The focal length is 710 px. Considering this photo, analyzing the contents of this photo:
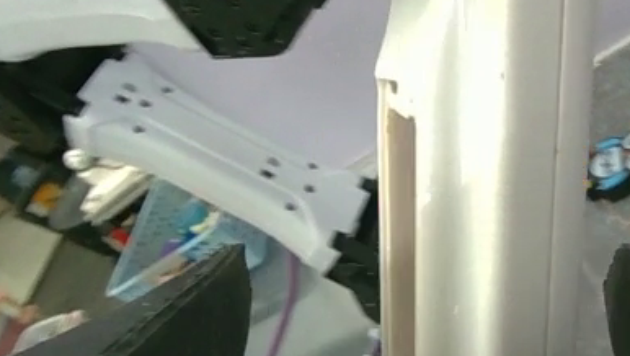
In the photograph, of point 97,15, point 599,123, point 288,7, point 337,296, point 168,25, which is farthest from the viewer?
point 337,296

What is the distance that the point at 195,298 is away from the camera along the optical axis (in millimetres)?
119

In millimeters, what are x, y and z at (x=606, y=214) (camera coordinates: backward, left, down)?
(-523, -227, 29)

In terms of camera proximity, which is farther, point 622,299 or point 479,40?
point 622,299

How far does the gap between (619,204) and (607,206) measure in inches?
0.40

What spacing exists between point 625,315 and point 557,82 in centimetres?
6.4

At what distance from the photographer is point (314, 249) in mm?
479

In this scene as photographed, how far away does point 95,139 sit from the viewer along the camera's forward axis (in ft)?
1.573

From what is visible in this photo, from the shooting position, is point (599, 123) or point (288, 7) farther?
point (599, 123)

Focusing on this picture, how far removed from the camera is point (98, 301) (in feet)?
12.088

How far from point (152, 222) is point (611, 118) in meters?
0.667

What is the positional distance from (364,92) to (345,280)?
357mm

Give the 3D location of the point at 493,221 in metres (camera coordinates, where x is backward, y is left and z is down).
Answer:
(-0.087, -0.023, 0.005)

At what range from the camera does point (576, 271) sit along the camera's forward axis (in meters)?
0.087

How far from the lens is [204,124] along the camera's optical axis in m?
0.489

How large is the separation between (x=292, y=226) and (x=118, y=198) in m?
1.022

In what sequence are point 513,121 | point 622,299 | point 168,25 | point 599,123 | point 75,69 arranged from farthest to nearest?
point 599,123, point 75,69, point 168,25, point 622,299, point 513,121

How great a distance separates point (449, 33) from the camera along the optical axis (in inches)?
3.46

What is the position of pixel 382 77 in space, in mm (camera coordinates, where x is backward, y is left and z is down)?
(-111, -11, -16)

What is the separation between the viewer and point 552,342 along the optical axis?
8.9 centimetres

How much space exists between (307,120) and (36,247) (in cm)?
450.2

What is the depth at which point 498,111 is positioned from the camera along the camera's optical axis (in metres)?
0.083

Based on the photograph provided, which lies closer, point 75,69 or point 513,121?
point 513,121
